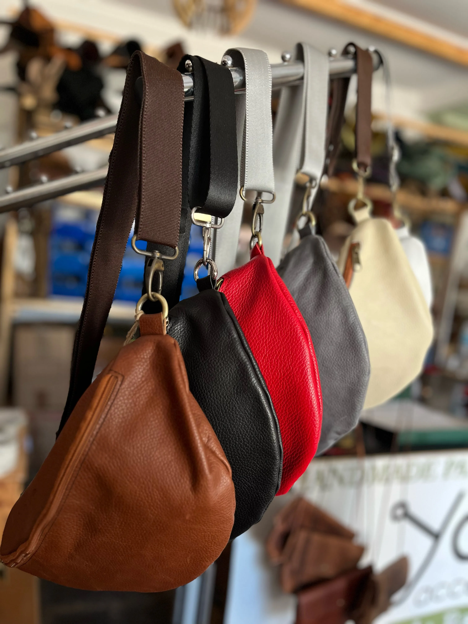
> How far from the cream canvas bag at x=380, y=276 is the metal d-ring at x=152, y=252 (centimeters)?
Roughly 37.7 centimeters
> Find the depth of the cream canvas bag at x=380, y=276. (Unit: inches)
Roughly 37.3 inches
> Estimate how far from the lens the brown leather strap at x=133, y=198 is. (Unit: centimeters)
Roughly 74.3 centimeters
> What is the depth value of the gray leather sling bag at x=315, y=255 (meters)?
Roughly 0.862 meters
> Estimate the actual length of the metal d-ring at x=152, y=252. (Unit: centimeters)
Roughly 4.3 centimeters
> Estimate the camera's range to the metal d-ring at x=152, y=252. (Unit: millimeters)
Roughly 684 millimeters
